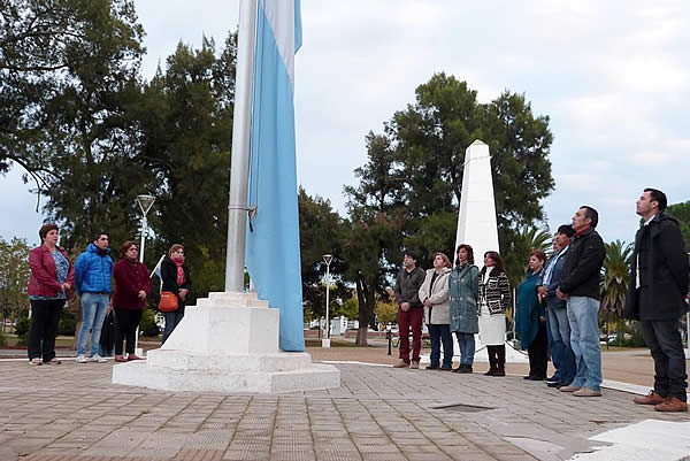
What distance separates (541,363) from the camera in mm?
9062

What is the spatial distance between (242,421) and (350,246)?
108 feet

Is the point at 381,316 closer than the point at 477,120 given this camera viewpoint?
No

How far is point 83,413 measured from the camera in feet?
14.7

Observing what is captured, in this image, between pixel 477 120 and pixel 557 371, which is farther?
pixel 477 120

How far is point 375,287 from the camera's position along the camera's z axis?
38656 millimetres

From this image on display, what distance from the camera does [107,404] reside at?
499 cm

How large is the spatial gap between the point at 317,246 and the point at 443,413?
1339 inches

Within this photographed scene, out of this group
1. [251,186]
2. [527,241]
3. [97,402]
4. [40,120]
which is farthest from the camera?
[527,241]

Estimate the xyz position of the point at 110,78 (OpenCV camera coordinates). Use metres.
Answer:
(-7.86, -5.10, 22.59)

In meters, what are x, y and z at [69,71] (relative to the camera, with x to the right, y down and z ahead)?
(-8.91, -5.14, 21.77)

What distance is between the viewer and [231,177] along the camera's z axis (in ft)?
23.2

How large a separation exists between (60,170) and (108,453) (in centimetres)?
1934

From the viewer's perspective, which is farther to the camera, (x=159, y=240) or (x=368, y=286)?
(x=368, y=286)

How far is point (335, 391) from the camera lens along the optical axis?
660 centimetres

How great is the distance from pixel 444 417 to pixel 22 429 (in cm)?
275

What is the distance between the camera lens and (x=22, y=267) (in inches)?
1469

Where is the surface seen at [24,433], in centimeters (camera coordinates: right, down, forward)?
(-174, 110, 365)

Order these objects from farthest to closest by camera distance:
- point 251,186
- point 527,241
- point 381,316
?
point 381,316
point 527,241
point 251,186

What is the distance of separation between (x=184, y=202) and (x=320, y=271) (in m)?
17.4

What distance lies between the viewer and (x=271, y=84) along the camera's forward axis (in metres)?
7.61

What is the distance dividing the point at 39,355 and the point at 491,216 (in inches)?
441

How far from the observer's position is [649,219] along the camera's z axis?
626 cm
